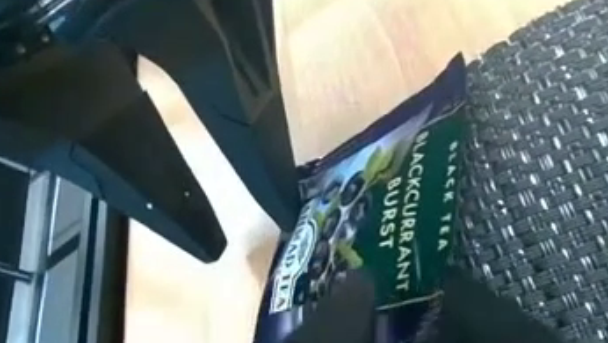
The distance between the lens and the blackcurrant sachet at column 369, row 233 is 5 inches.
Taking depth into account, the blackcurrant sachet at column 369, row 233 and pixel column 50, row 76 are 4 inches apart.
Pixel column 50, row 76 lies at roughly 6 inches from the camera.
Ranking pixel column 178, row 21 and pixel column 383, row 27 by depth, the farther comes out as pixel column 383, row 27.
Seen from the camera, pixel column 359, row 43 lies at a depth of 7 inches.
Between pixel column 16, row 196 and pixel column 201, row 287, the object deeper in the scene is pixel column 16, row 196.
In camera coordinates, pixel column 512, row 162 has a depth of 5 inches.
